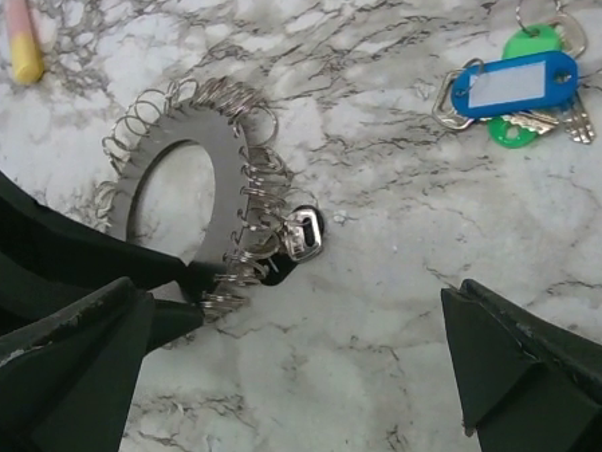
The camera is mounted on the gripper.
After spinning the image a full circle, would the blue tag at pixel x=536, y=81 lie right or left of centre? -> Right.
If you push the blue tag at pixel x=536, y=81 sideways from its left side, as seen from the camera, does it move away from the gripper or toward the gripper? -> Away from the gripper.
